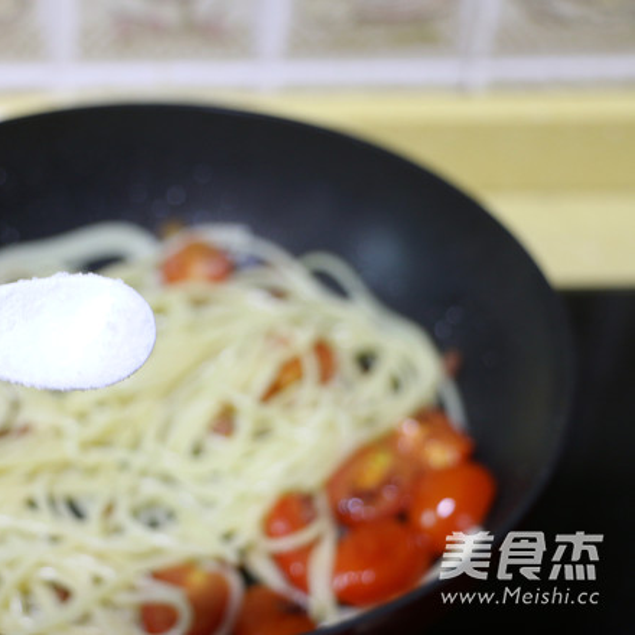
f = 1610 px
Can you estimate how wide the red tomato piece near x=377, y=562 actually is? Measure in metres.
0.024 m
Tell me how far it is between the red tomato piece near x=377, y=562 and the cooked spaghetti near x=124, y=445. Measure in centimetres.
9.4 cm
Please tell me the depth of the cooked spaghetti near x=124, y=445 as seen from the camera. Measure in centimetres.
52.8 cm
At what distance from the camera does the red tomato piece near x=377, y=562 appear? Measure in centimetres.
48.5 cm
